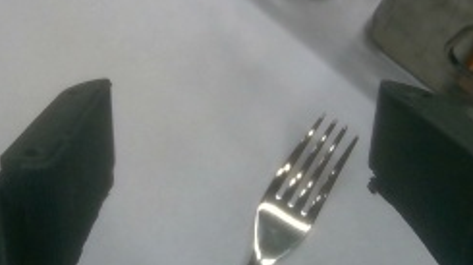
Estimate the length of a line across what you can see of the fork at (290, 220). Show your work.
Physical span ≈ 2.4 cm
Opposite edges: (259, 204), (308, 230)
Apparent span = √((308 − 259)² + (230 − 204)²) = 55 px
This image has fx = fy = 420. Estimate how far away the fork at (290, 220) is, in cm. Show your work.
Distance = focal length × physical span / apparent span = 420 × 2.4 / 55 = 18.3 cm
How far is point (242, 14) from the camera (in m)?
0.220
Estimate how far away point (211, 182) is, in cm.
19.2
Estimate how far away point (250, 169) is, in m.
0.194
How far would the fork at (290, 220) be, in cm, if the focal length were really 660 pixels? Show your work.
Distance = focal length × physical span / apparent span = 660 × 2.4 / 55 = 28.8 cm
